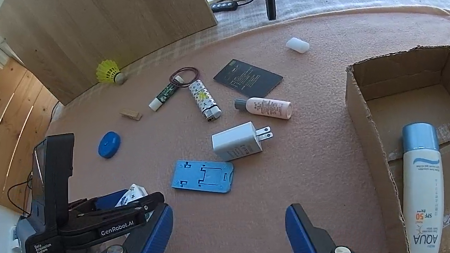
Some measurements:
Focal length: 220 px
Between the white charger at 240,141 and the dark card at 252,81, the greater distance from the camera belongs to the dark card.
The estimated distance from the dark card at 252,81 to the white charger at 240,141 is 5 in.
